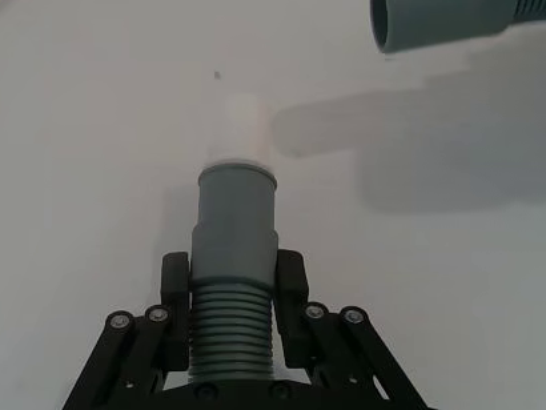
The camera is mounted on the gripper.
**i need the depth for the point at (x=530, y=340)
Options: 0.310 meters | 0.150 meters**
0.150 meters

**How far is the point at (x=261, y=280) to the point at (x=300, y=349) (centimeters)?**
2.0 centimeters

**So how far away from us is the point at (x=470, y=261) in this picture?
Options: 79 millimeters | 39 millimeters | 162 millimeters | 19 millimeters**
162 millimeters

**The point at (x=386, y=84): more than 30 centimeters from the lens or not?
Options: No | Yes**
No

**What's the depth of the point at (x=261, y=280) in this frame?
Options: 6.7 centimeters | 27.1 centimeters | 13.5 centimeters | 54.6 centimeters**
13.5 centimeters

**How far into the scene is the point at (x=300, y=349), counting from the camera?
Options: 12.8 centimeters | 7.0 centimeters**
12.8 centimeters

